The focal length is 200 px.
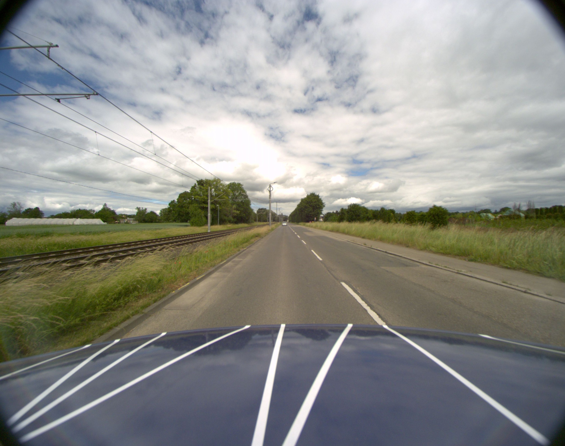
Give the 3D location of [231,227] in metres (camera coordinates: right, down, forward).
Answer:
(-14.01, 0.50, 53.30)

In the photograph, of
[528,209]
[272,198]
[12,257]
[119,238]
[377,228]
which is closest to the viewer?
[12,257]

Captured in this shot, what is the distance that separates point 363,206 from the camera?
40.7 m

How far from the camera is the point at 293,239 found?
63.4 ft

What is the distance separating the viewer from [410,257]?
8957mm

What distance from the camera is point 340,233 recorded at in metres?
25.8

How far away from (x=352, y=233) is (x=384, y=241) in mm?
7539

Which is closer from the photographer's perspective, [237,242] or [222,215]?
[237,242]

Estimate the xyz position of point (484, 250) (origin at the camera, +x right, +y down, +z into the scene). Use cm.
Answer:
(770, 98, 762)

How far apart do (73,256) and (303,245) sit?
500 inches

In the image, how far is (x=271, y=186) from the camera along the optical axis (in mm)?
37385

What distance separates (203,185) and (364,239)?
58293 mm

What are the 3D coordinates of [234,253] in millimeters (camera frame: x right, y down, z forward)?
(-2593, 1487, 10520)

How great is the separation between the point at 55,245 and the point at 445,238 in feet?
80.0

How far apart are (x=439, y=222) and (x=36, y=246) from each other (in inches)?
1133

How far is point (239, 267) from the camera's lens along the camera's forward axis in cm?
771

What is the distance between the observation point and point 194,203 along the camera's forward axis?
2233 inches

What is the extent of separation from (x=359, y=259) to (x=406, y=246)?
181 inches

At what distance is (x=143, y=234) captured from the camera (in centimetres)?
2084

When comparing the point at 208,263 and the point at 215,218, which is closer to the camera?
the point at 208,263

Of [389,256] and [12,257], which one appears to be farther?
[12,257]

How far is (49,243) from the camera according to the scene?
1293 centimetres

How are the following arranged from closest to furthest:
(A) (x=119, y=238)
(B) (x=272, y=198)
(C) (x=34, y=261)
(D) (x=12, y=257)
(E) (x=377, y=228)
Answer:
(C) (x=34, y=261) < (D) (x=12, y=257) < (A) (x=119, y=238) < (E) (x=377, y=228) < (B) (x=272, y=198)
